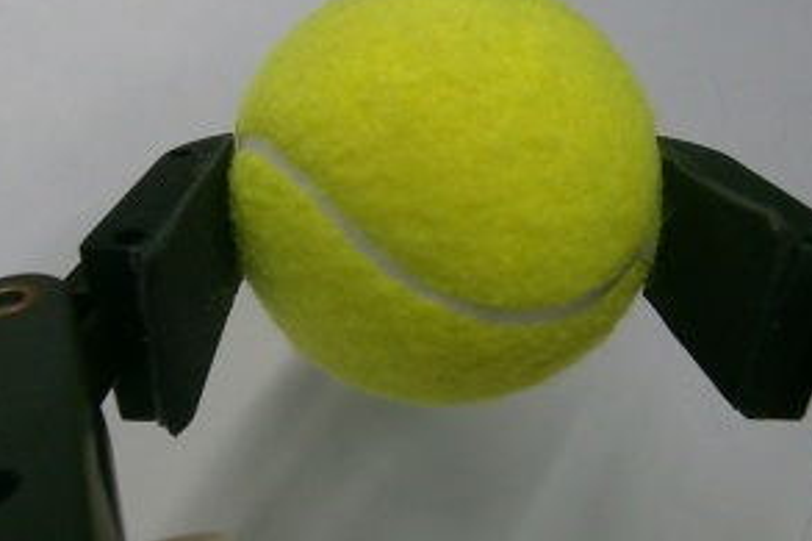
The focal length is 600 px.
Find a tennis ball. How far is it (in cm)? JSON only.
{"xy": [444, 162], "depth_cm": 7.8}
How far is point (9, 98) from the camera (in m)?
0.19
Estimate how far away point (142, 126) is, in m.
0.19
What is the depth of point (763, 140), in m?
0.22
